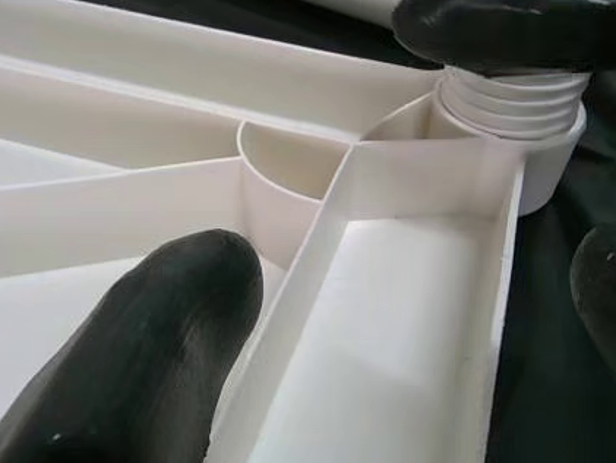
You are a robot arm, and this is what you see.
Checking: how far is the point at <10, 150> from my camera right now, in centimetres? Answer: 23.7
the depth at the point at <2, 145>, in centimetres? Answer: 23.8
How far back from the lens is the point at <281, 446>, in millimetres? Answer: 146
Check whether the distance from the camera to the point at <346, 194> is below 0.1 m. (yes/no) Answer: no
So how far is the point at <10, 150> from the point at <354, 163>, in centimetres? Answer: 13.7
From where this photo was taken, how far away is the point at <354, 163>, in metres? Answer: 0.189
